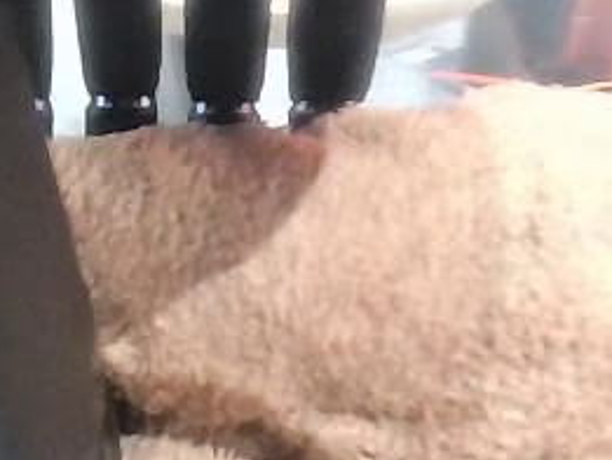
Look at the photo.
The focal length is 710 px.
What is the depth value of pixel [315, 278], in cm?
8.8 cm
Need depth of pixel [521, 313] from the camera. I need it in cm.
9.1 cm
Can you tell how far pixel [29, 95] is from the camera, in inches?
2.5 in
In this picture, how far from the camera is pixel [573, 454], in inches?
3.7 in
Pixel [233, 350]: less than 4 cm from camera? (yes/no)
No
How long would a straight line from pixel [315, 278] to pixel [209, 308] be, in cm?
1.3 cm
